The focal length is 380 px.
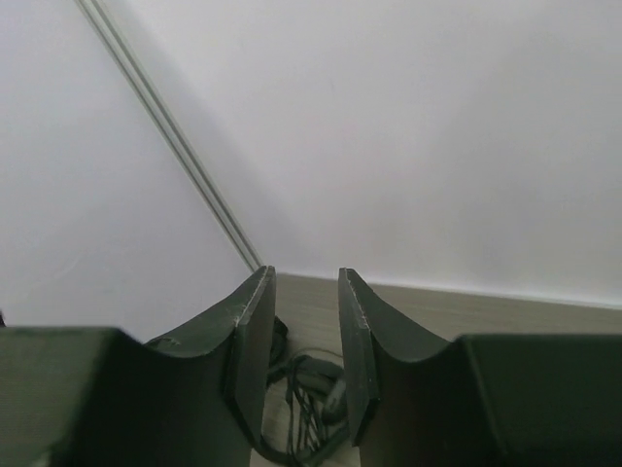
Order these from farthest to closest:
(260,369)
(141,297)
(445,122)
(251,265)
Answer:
1. (251,265)
2. (141,297)
3. (445,122)
4. (260,369)

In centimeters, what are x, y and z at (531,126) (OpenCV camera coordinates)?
(25.3, -12.3, 43.6)

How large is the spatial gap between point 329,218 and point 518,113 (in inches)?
14.34

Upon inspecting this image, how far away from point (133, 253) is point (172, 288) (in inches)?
4.38

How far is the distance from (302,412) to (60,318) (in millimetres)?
432

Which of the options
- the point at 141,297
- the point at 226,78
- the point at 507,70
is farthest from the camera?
the point at 141,297

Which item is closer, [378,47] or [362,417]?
[362,417]

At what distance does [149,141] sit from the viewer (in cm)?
74.8

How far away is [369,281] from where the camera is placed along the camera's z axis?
2.480ft

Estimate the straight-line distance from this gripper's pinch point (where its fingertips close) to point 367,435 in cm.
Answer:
8.2

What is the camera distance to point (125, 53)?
696 millimetres

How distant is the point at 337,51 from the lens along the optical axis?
19.66 inches

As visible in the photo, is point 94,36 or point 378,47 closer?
point 378,47

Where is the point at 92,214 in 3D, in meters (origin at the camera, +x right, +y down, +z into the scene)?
(-0.390, -0.033, 0.670)

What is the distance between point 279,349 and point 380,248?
0.252 m

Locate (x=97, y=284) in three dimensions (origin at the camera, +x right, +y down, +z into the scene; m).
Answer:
(-0.385, 0.092, 0.677)

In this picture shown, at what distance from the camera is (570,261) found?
51.7 cm

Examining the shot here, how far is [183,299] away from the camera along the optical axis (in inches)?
31.74

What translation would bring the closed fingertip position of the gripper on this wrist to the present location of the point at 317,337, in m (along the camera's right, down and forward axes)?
(0.012, 0.171, 0.543)

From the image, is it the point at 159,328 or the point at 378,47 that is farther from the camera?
the point at 159,328

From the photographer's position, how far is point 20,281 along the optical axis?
591 mm

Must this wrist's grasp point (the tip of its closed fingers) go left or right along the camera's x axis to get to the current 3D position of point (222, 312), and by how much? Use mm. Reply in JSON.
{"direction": "left", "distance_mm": 20}

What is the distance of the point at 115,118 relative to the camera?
27.46 inches

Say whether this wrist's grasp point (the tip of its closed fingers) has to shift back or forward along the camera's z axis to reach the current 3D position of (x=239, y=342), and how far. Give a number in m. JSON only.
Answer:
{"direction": "back", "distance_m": 0.071}

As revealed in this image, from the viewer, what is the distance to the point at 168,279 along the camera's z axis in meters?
0.781

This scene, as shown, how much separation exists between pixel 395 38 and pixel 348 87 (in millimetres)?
93

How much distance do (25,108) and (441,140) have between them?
2.081ft
